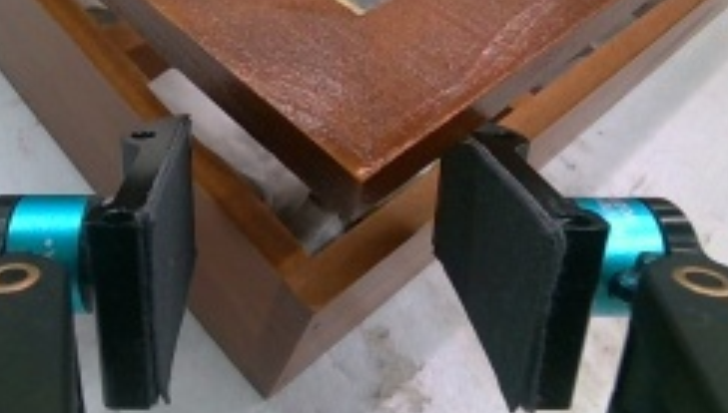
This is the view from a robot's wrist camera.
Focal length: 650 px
Find the depth of the spot at <687, 82>. Use inches.
Answer:
Estimated at 9.5 inches.
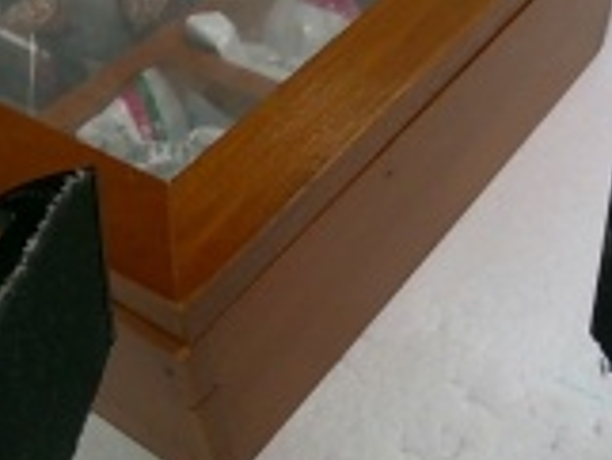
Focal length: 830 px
Find the depth of the spot at <321, 431>. Use inches.
Answer:
Estimated at 7.0 inches.
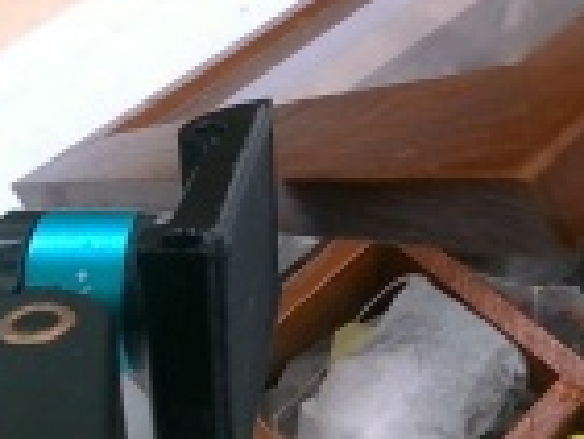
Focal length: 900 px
Find the depth of the spot at <229, 271>. Use inches.
Answer:
Estimated at 3.2 inches.
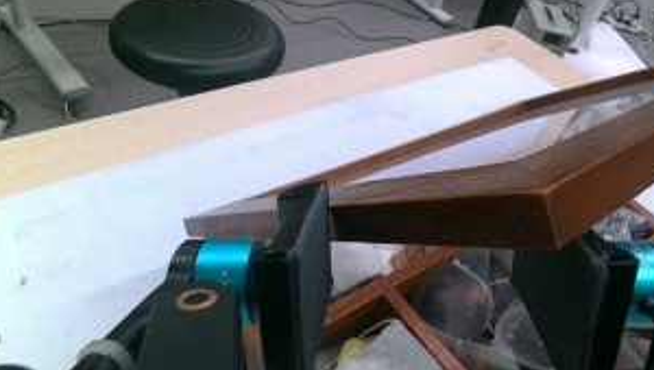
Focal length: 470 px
Find the depth of the spot at <70, 166>. Use inches.
Answer:
Estimated at 13.6 inches.
